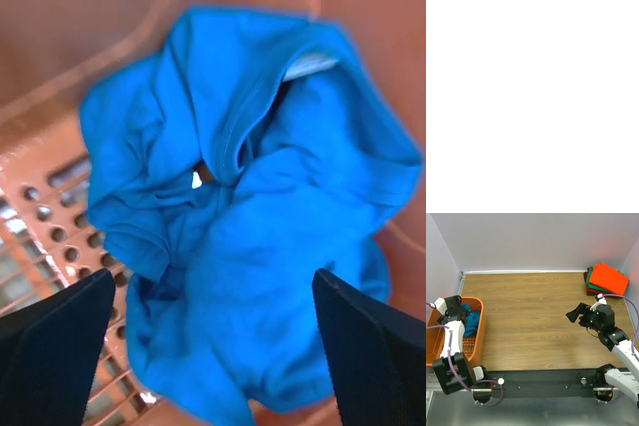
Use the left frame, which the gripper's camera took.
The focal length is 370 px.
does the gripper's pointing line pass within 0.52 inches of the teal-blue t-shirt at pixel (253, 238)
No

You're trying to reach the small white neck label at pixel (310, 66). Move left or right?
Hmm, right.

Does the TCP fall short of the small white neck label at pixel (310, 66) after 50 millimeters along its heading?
Yes

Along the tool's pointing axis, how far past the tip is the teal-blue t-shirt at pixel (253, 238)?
Roughly 34 millimeters ahead of the tips.

